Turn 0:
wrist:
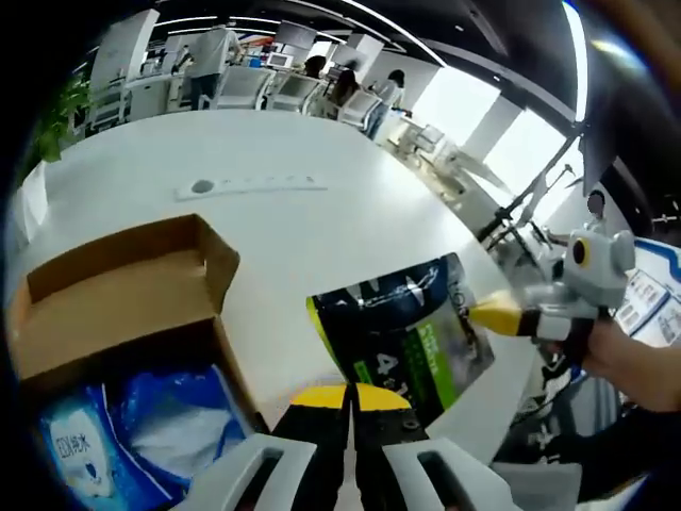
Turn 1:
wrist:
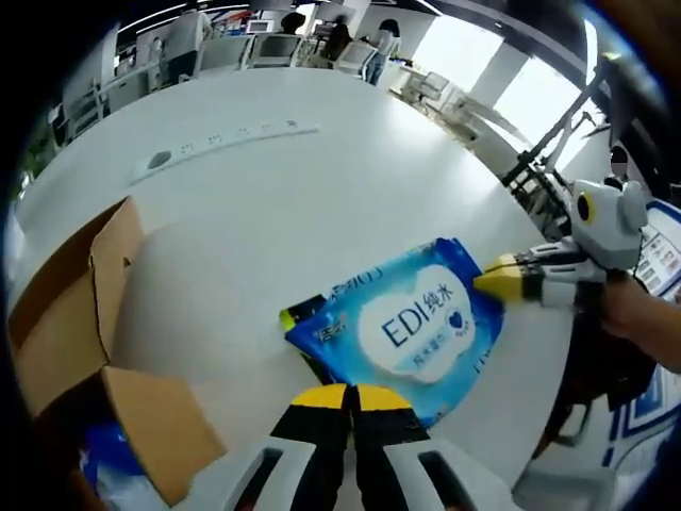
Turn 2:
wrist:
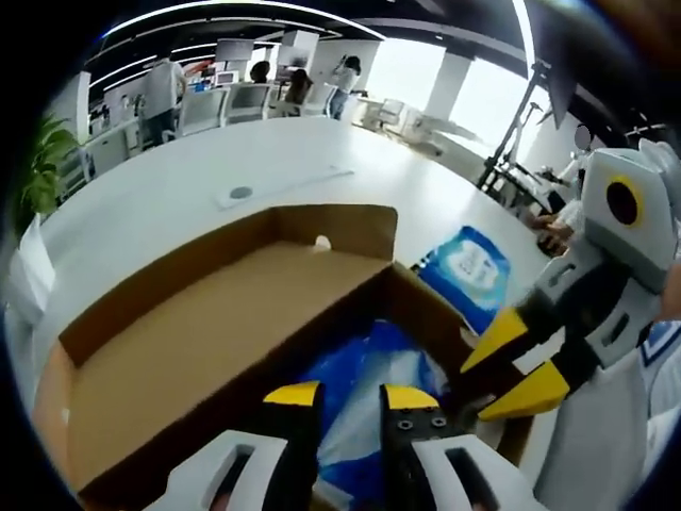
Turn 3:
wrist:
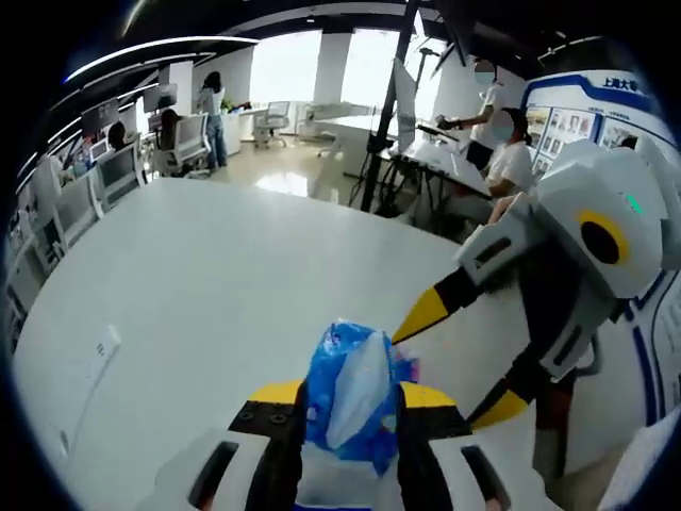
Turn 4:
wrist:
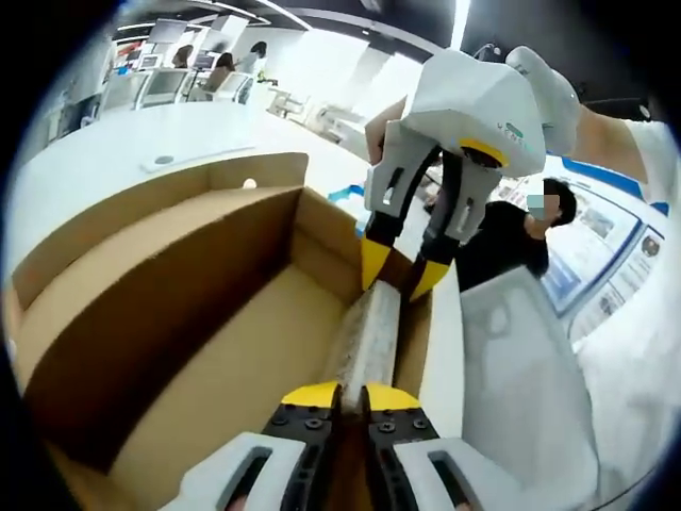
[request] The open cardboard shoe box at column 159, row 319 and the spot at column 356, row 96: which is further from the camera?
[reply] The spot at column 356, row 96, by depth.
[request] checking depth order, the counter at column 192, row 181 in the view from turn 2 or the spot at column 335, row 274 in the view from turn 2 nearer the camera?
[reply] The spot at column 335, row 274 in the view from turn 2 is in front.
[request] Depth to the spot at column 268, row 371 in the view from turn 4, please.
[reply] Depth: 161 mm.
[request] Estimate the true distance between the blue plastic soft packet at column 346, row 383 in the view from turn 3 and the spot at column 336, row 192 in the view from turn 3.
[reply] That's roughly 2242 mm.
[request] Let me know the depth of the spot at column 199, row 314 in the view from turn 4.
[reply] It's roughly 147 mm from the lens.
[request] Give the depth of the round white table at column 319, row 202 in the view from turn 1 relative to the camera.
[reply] Somewhere near 225 mm.
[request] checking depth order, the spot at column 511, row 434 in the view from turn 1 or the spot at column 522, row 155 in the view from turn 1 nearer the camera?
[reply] The spot at column 511, row 434 in the view from turn 1 is the nearer one.
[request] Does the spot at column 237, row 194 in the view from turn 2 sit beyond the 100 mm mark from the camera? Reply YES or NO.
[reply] YES
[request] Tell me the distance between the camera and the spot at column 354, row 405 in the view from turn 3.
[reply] Depth: 148 mm.
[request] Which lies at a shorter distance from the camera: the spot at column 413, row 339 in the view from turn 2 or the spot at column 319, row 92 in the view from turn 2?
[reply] The spot at column 413, row 339 in the view from turn 2, it seems.
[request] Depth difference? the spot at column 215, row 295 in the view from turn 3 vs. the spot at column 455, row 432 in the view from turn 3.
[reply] 200 mm.
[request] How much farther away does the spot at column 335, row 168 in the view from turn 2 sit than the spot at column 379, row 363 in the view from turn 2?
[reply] 306 mm, approximately.
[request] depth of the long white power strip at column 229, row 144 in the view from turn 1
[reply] About 234 mm from the camera.
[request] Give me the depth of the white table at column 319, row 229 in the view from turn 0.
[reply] It's 343 mm away.
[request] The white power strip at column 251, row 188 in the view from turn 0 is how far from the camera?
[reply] 340 mm.
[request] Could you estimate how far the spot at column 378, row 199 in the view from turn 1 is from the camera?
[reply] 255 mm from the camera.
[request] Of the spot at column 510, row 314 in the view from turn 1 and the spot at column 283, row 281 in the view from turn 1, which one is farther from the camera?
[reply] The spot at column 510, row 314 in the view from turn 1 is deeper.
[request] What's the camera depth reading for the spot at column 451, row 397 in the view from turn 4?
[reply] It's roughly 236 mm from the lens.
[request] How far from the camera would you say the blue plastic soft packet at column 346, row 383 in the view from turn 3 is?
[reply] About 156 mm.
